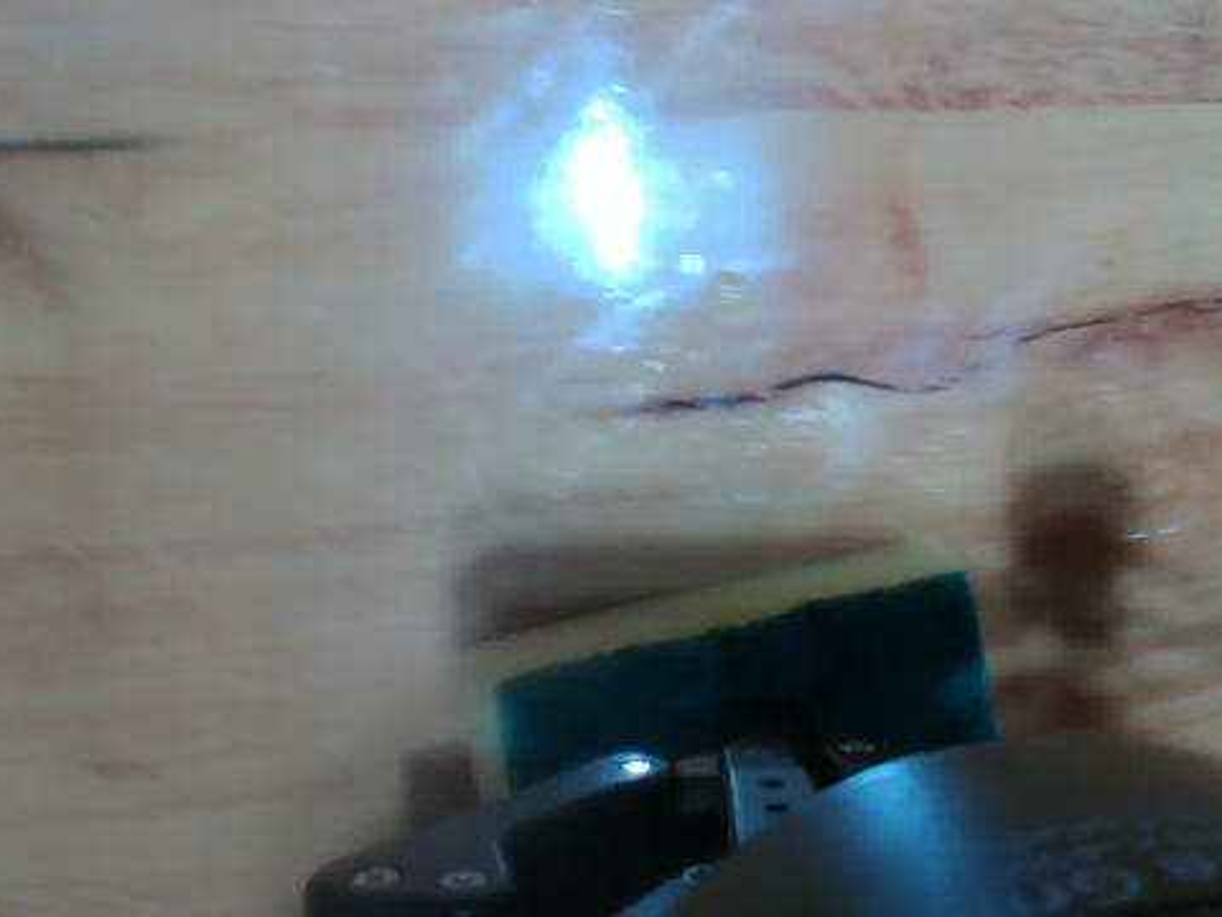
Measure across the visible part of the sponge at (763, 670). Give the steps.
Actual size ≈ 9.0 cm
Edges: (470, 718), (978, 636)
Apparent size = √((978 − 470)² + (718 − 636)²) = 515 px
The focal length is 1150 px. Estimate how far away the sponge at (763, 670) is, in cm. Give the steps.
Distance = focal length × actual size / apparent size = 1150 × 9.0 / 515 = 20.1 cm
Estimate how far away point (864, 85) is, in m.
0.229
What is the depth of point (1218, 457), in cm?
23.5
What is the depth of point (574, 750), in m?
0.195
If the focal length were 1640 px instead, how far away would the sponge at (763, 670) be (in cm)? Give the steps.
Distance = focal length × actual size / apparent size = 1640 × 9.0 / 515 = 28.7 cm
